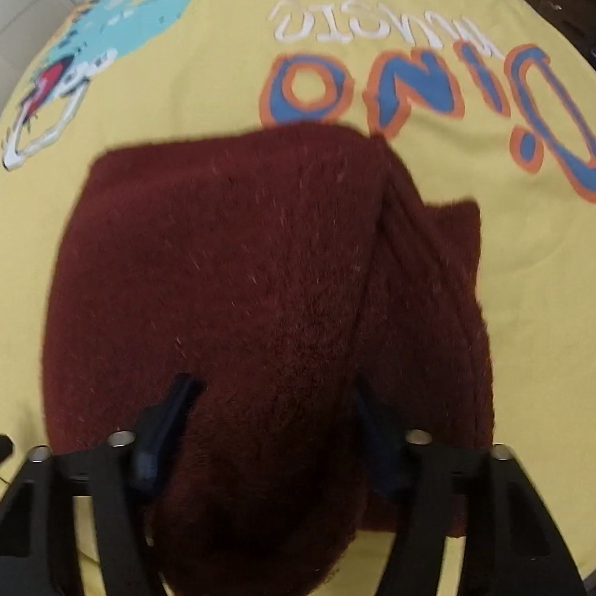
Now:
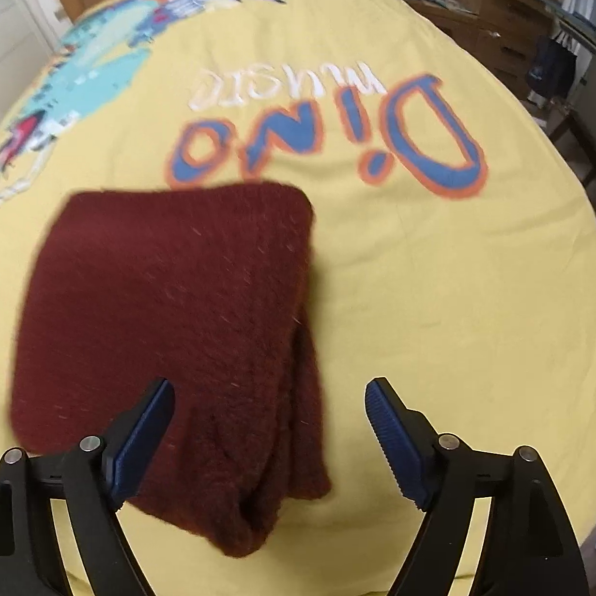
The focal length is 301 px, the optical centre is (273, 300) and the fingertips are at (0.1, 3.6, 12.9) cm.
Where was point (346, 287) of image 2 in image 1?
[510, 296]
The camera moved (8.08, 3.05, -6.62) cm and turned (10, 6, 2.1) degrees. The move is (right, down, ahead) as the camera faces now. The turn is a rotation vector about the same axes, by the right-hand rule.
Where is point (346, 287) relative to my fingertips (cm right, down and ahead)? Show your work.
In image 1: (510, 296)
Lens distortion: too large to triangulate
Depth by eye ≈ 23.0 cm
Right of the camera ≈ 5.7 cm
Down from the camera ≈ -1.1 cm
From the fingertips = (right, down, depth) - fingertips = (5.7, -1.1, 23.0) - (0.1, 3.6, 12.9) = (5.6, -4.7, 10.1) cm
Between the fingers? no
